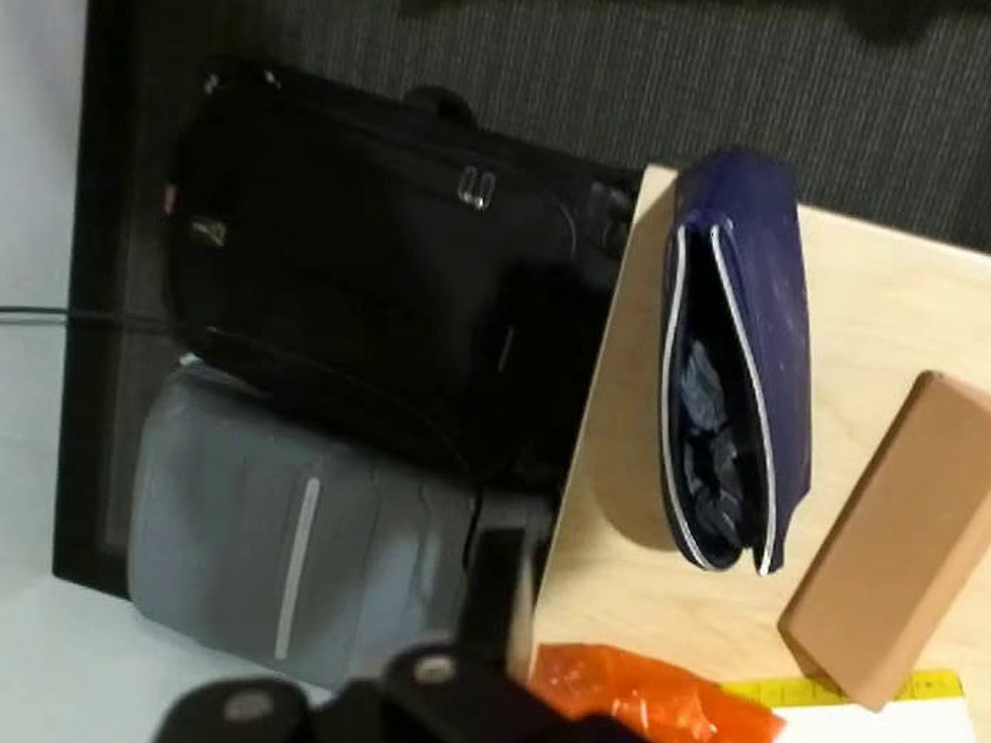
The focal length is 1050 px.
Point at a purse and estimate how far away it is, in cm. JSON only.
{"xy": [766, 335], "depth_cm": 43.5}
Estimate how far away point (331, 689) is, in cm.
133.2
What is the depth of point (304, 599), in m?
1.296
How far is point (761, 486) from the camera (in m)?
0.455
